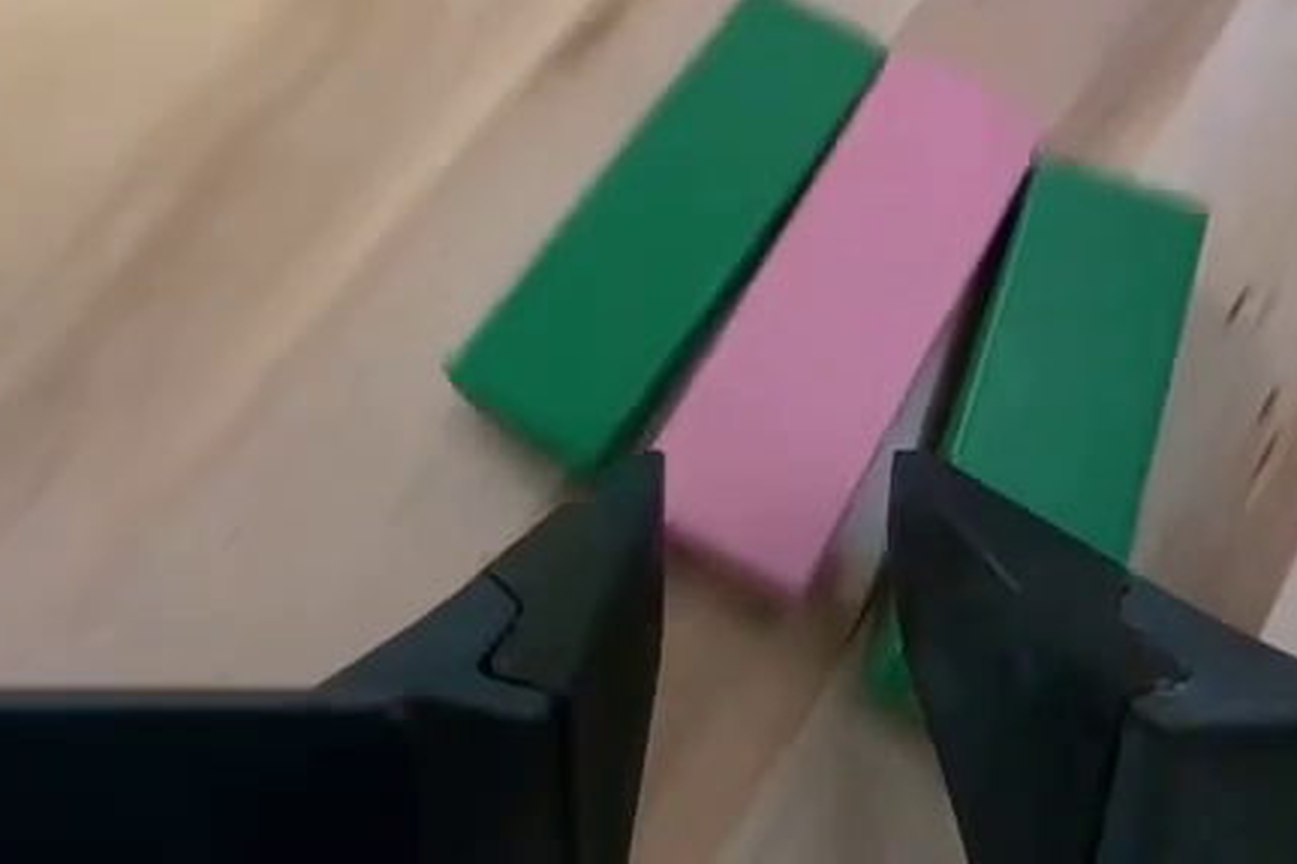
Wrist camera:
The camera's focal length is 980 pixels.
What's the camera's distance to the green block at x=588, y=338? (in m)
Approximately 0.128 metres
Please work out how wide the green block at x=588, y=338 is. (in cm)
Approximately 2.5 centimetres
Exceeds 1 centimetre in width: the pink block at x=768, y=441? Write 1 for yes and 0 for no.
1
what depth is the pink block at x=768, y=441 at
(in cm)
Approximately 12.4 centimetres
